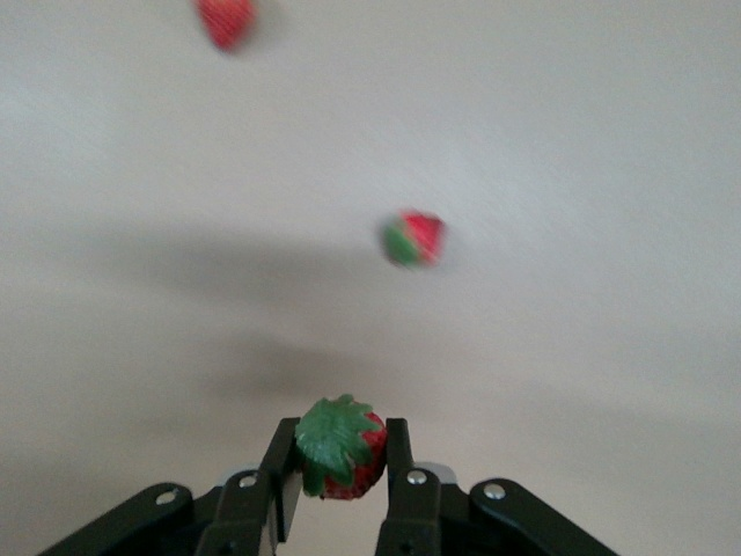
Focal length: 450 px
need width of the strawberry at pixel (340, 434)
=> 2.8 cm
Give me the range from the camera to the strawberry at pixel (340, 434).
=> 13.9 cm
